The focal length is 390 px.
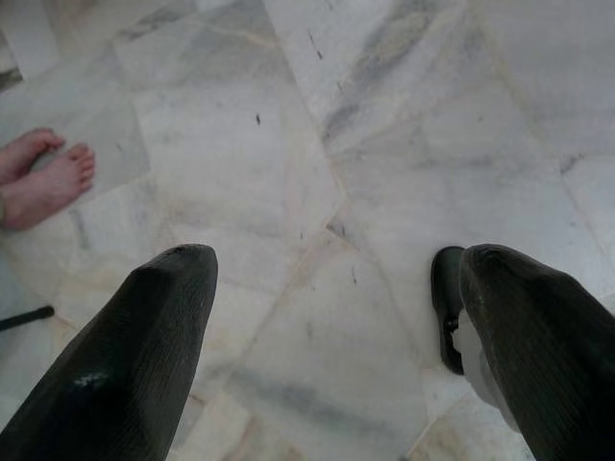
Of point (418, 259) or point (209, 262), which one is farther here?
point (418, 259)

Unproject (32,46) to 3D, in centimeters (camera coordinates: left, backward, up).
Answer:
(62.8, -90.5, 41.8)

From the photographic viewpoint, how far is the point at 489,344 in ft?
0.281

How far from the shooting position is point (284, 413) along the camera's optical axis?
25.67 inches

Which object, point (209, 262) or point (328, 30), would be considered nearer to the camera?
point (209, 262)

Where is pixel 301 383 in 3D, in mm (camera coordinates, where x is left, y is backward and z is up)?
(4, -653, -266)

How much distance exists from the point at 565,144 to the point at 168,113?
2.402ft

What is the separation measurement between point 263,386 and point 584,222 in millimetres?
587

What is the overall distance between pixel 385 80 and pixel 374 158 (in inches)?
5.77

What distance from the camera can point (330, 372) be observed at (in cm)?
64.3

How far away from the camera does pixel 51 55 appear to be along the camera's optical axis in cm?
89.2

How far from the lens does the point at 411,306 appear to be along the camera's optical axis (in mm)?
629

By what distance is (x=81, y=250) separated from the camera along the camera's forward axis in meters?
0.833

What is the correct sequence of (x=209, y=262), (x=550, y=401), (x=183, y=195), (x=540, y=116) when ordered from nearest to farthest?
(x=550, y=401) < (x=209, y=262) < (x=540, y=116) < (x=183, y=195)

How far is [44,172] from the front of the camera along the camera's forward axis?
841mm

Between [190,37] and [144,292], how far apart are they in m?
0.870

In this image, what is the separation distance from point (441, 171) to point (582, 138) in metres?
0.223

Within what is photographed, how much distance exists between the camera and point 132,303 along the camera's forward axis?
0.220 ft

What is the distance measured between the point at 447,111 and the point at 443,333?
36.9cm

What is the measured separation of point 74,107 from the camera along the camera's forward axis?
86.8 centimetres

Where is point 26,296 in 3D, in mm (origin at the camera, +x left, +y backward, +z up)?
(615, -862, -156)

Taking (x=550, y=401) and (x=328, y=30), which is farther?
(x=328, y=30)

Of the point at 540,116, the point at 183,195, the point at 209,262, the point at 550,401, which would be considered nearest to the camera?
the point at 550,401
